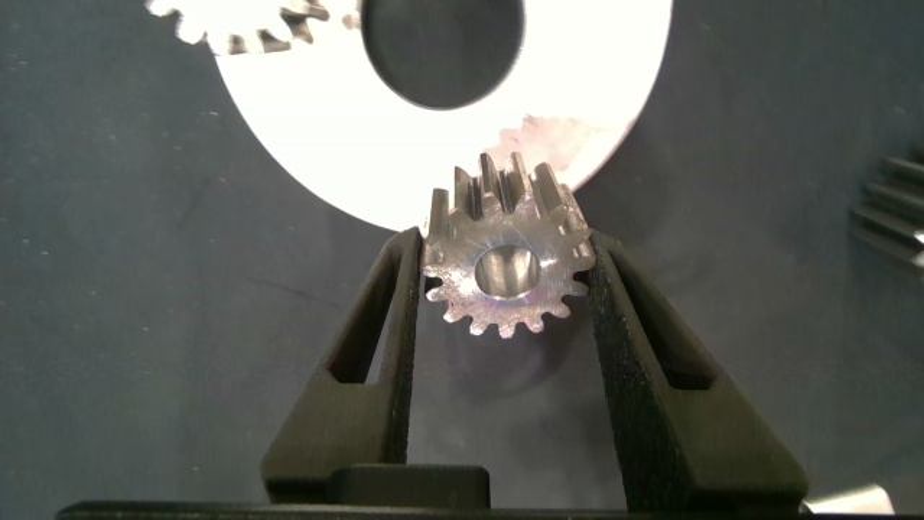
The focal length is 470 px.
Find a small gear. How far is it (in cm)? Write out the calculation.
Position in the image: (504, 267)
Endpoints: (427, 233), (594, 259)
Span in the image = √((594 − 427)² + (259 − 233)²) = 169 px
Physical span ≈ 3.9 cm
Depth = focal length × physical span / span in the image = 470 × 3.9 / 169 = 10.8 cm
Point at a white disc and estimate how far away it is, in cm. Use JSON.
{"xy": [289, 130], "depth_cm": 15.4}
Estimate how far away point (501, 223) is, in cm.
10.4
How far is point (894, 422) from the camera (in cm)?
24.1
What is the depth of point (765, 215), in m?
0.18
